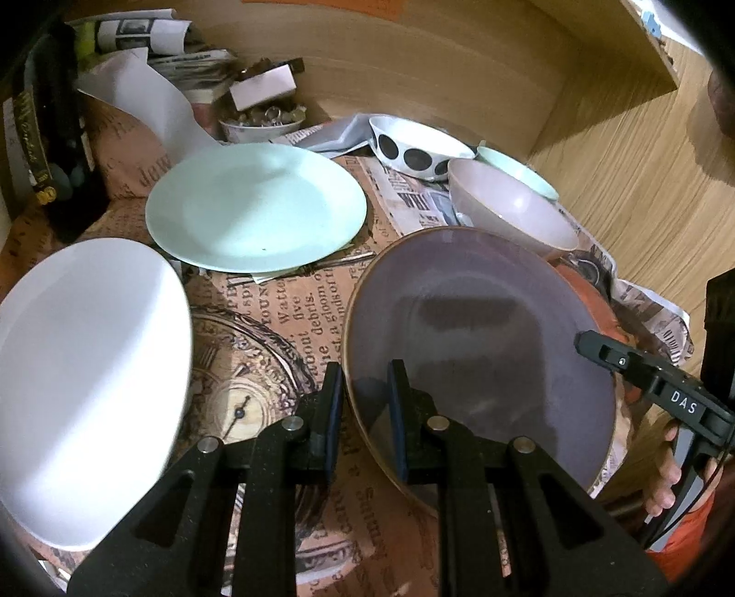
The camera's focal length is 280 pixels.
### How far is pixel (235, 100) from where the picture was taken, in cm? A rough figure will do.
approx. 22 centimeters

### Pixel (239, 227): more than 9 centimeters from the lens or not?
yep

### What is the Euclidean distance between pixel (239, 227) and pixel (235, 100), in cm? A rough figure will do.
approx. 17 centimeters

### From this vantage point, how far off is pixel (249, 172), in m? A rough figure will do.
approx. 0.24 meters

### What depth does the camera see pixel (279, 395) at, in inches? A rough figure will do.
approx. 5 inches

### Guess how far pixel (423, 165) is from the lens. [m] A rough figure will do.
approx. 0.28 meters

